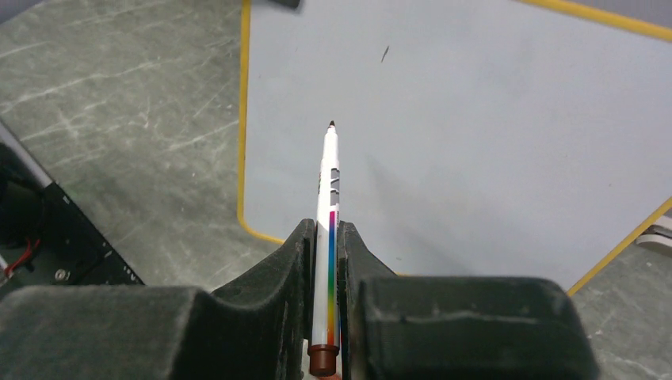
Estimate the distance between the camera and the white marker pen at pixel [327, 214].
a) 12.5 in b) 5.9 in
=> b)
In this picture, how far from the camera is the point at [70, 310]?
a) 0.8 in b) 1.3 in c) 0.5 in d) 2.1 in
=> b)
From where the camera sits, does the point at [190, 62] lie nearer than the point at [346, 243]?
a) No b) Yes
=> a)
The point at [185, 261] — depth?
a) 15.1 in b) 23.6 in c) 36.7 in d) 9.7 in
=> a)
Distance of the point at [96, 180] relative to the white marker pen at pixel [327, 214]?
a) 10.4 in b) 15.2 in c) 7.2 in
=> b)
Does the point at [96, 180] lie beyond 8 in of the camera?
a) Yes b) No
=> a)
How much distance separates the camera from the point at [450, 82]?
a) 4.6 in b) 10.0 in
=> b)
What depth does the camera see the point at [158, 61] at?
a) 6.6 in b) 18.4 in c) 13.1 in d) 9.3 in
=> b)
